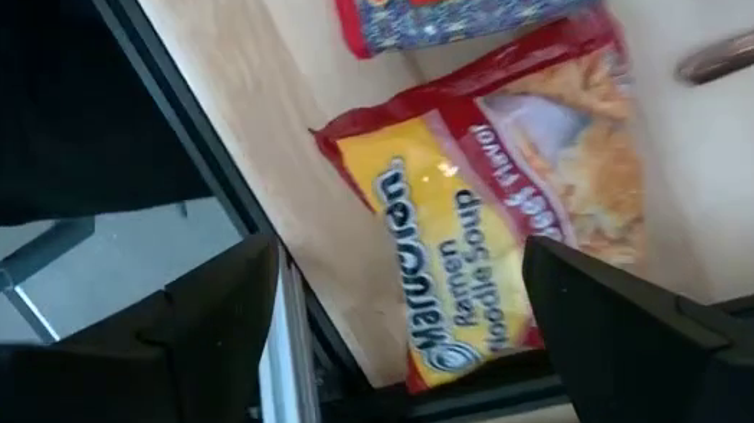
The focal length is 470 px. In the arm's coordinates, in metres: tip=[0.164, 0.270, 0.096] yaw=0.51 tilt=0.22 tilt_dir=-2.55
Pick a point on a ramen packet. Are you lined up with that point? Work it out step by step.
Ramen packet: pixel (489, 161)
Spot straight below the gripper: (426, 171)
Error right in the image ≈ 0.020 m
Error up in the image ≈ 0.004 m
Image right, in the arm's axes = (cos(yaw), sin(yaw)) = (cos(0.51), sin(0.51)) = (0.873, 0.488)
Image up, in the arm's axes = (-sin(yaw), cos(yaw)) = (-0.488, 0.873)
Move = error right × image right + error up × image up = 0.020 × (0.873, 0.488) + 0.004 × (-0.488, 0.873) = (0.016, 0.013) m
Goal = tip + move = (0.164, 0.270) + (0.016, 0.013) = (0.180, 0.283) m
Length of the move = √(0.016² + 0.013²) = 0.021 m
Lined up (within 0.02 m)? 0.021 ≥ 0.02, so no
